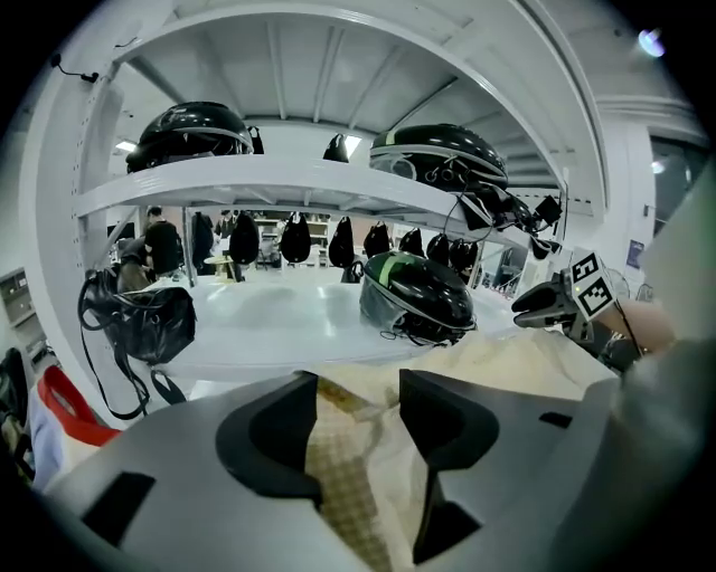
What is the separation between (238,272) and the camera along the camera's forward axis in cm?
291.8

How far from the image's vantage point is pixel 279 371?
360 millimetres

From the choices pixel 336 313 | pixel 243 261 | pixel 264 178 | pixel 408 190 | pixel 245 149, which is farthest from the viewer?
pixel 243 261

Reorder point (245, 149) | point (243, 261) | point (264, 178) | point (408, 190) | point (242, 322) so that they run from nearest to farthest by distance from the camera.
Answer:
point (264, 178) → point (408, 190) → point (245, 149) → point (242, 322) → point (243, 261)

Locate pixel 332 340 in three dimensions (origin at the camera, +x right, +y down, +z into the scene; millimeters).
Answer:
(-73, 154, 490)

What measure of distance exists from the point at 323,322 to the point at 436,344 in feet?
1.247

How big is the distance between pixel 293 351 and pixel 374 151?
2.134 ft

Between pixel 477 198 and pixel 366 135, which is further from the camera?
pixel 366 135

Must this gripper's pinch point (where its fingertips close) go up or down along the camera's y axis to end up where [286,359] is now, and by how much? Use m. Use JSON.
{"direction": "down", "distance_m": 0.125}

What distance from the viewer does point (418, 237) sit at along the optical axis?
1020 mm

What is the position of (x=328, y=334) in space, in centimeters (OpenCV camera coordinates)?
(-9.0, 14.3, 51.3)

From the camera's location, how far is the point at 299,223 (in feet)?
2.645

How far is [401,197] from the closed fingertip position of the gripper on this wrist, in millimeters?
301

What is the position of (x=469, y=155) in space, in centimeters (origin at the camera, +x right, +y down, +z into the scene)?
(26.1, -31.2, 29.0)

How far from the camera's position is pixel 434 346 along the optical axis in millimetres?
482

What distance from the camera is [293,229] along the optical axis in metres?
0.803

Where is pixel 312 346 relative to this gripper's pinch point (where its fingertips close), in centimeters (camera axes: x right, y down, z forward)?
(-13.2, 10.9, 34.1)

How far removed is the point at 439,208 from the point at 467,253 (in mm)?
1097

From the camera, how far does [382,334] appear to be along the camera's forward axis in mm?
537

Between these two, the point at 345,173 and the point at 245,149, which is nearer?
the point at 345,173

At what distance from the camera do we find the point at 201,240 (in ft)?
2.157

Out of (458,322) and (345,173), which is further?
(458,322)

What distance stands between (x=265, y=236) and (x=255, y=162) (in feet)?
17.043

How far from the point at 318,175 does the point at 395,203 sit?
15.8 cm

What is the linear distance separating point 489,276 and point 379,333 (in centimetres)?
500.7

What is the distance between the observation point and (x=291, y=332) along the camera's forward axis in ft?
1.641

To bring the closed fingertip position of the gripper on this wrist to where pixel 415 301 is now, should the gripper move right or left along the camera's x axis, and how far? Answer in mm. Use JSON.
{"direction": "right", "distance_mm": 172}
